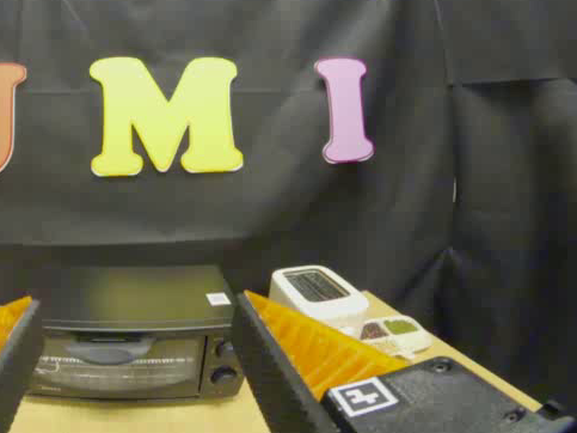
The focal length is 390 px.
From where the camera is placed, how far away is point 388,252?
1.132m

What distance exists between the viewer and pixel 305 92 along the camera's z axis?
0.953 meters

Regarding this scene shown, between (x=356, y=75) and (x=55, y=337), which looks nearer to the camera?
(x=55, y=337)

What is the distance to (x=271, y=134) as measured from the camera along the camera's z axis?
36.46 inches

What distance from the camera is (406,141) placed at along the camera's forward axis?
43.56 inches

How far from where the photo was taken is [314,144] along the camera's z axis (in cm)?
96.0

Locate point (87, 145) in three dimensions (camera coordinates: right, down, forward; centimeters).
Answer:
(-43.0, -17.4, 75.2)

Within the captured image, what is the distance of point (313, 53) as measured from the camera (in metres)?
0.957

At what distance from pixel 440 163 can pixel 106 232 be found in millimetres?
974

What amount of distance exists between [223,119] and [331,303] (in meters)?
0.538

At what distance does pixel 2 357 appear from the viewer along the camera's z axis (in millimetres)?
85

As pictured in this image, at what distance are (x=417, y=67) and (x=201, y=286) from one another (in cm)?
96.3

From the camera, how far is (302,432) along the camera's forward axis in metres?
0.085

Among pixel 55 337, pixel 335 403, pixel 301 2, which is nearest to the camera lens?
pixel 335 403

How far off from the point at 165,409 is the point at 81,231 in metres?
0.474

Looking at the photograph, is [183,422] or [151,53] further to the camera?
[151,53]

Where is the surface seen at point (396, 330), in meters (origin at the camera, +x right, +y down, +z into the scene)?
(0.243, 0.270, 0.772)
